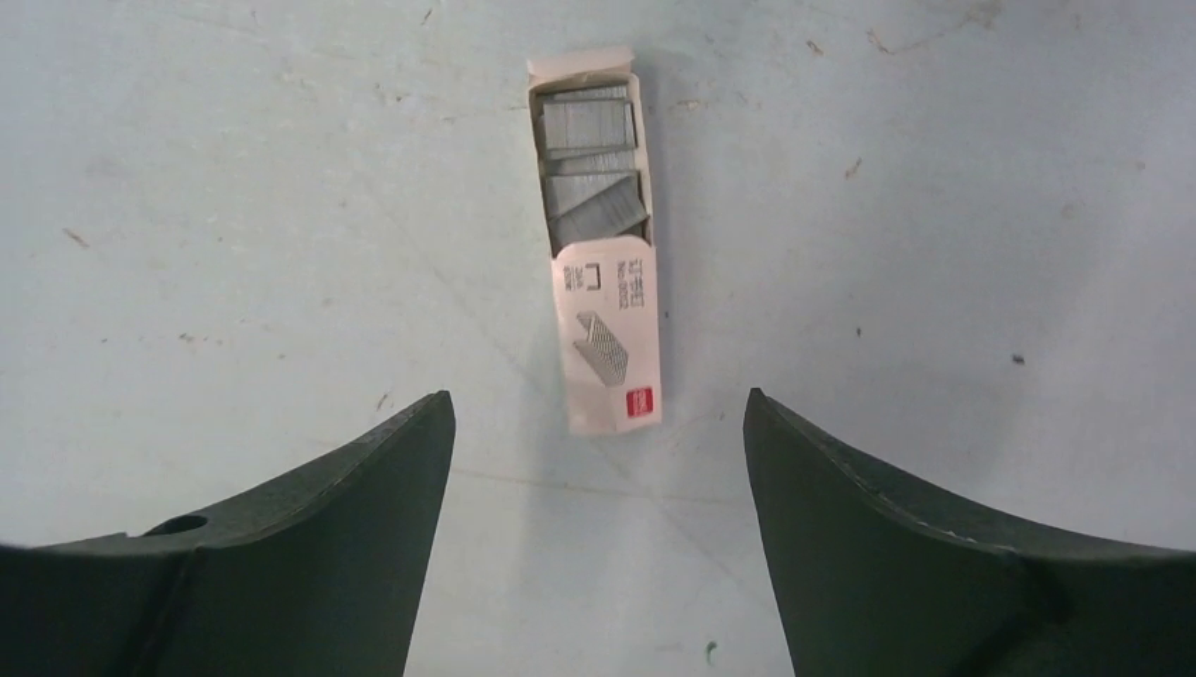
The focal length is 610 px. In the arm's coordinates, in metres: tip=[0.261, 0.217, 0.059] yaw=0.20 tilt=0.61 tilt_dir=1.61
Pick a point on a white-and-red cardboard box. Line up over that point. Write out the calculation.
White-and-red cardboard box: at (604, 268)
Going straight down, the gripper lands at: (586, 370)
Offset right in the image ≈ 0.005 m
Offset up in the image ≈ 0.029 m
Image right, in the arm's axes = (cos(yaw), sin(yaw)) = (cos(0.20), sin(0.20)) = (0.980, 0.199)
Image up, in the arm's axes = (-sin(yaw), cos(yaw)) = (-0.199, 0.980)
Move = offset right × image right + offset up × image up = 0.005 × (0.980, 0.199) + 0.029 × (-0.199, 0.980) = (-0.001, 0.029) m
Goal = tip + move = (0.261, 0.217) + (-0.001, 0.029) = (0.260, 0.246) m
Length of the move = √((-0.001)² + 0.029²) = 0.029 m
Already lined up (within 0.02 m)? 0.029 ≥ 0.02, so no
